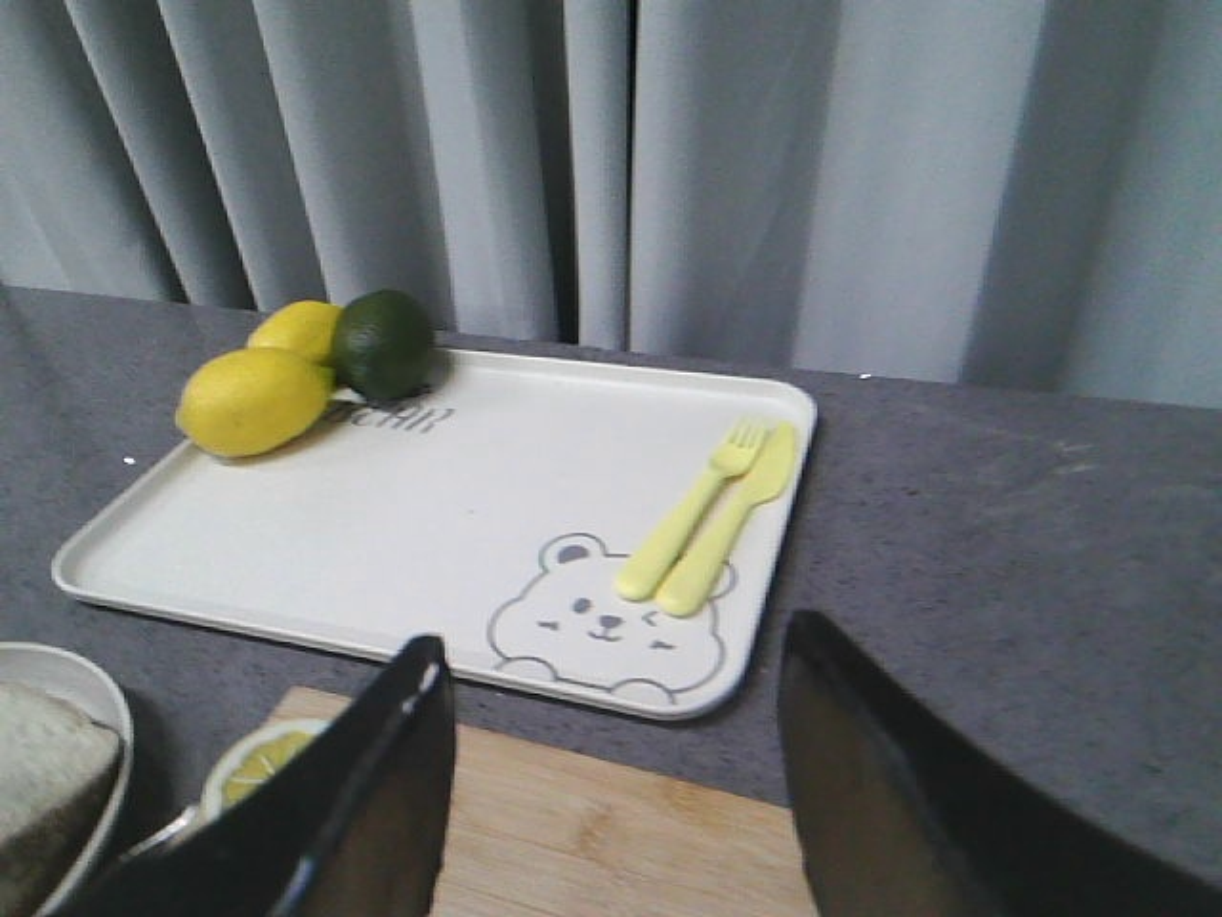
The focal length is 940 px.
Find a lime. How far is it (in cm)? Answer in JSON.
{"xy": [384, 339], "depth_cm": 59.4}
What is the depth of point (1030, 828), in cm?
6.9
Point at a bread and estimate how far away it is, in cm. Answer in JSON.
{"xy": [58, 755], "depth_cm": 35.5}
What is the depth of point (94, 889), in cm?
34.0
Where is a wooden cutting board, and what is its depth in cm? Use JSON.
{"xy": [558, 831], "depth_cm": 34.9}
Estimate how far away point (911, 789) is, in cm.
7.5
